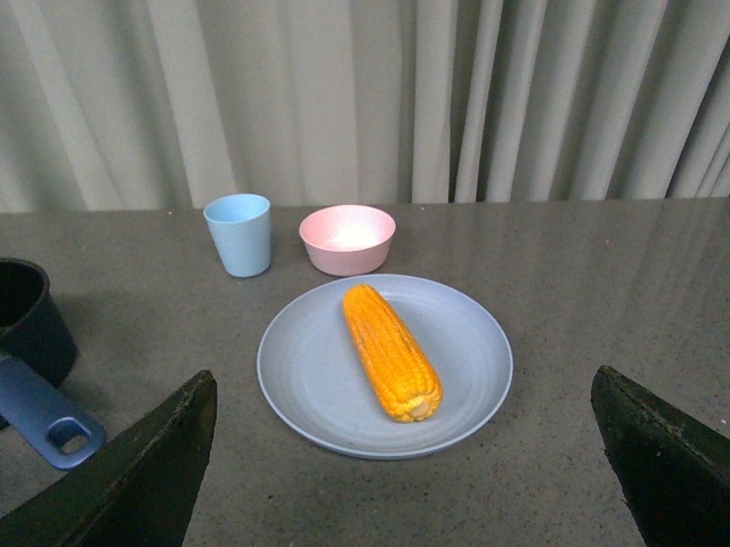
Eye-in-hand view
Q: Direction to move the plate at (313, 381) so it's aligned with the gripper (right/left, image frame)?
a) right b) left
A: a)
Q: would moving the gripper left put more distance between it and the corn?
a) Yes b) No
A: a)
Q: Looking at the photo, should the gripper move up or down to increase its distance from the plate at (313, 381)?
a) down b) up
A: b)
